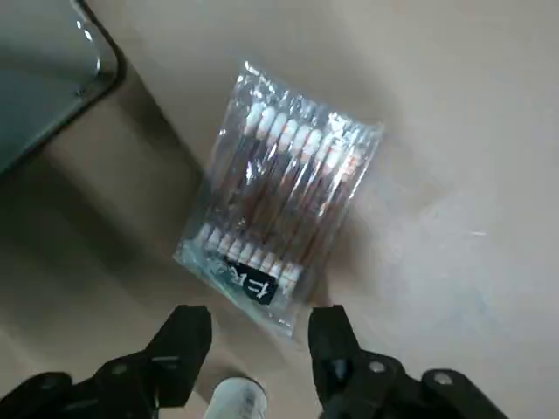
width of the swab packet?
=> 73 mm.
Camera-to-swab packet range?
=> 170 mm.
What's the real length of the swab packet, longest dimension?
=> 112 mm.
